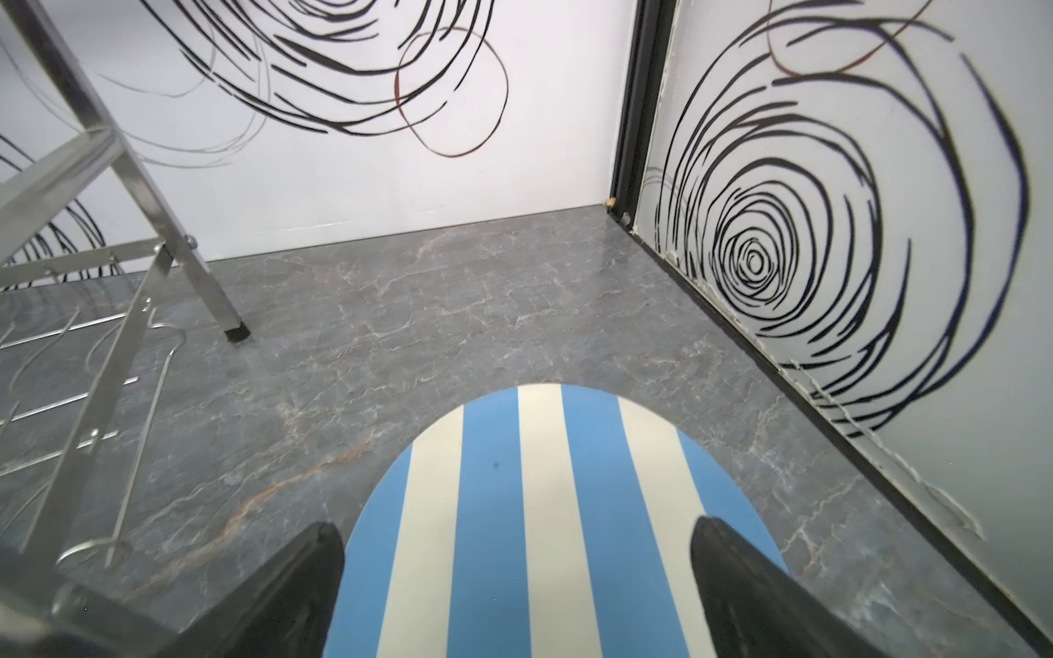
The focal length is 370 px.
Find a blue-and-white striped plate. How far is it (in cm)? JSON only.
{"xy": [517, 546], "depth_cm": 17.9}
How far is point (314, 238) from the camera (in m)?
0.449
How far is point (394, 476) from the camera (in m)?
0.202
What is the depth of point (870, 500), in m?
0.193
